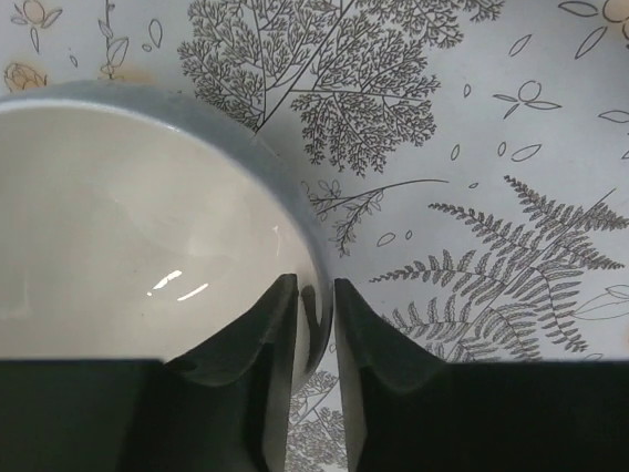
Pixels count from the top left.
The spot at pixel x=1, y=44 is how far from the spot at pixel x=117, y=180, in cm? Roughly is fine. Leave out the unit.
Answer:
7
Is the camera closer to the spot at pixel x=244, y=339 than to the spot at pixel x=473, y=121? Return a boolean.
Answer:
True
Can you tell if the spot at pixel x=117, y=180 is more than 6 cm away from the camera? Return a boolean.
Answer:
True
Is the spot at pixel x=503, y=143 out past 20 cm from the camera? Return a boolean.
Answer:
False
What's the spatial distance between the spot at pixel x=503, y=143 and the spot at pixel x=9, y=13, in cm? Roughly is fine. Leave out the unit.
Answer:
18
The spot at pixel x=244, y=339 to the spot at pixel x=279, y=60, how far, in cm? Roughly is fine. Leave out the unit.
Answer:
10
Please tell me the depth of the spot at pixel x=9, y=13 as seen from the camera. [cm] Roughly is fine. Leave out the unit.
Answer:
15
